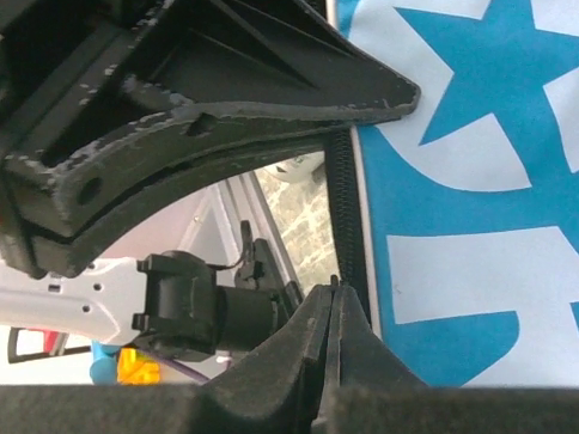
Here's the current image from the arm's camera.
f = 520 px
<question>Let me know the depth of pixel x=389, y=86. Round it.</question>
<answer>It's about 16 cm away.</answer>
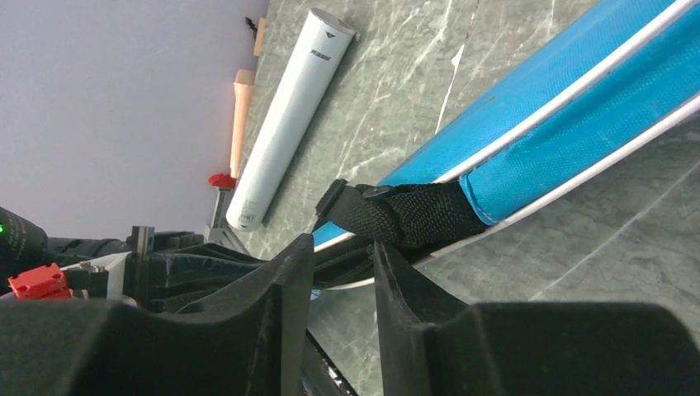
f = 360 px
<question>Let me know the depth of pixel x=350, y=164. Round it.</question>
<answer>It's about 49 cm away.</answer>
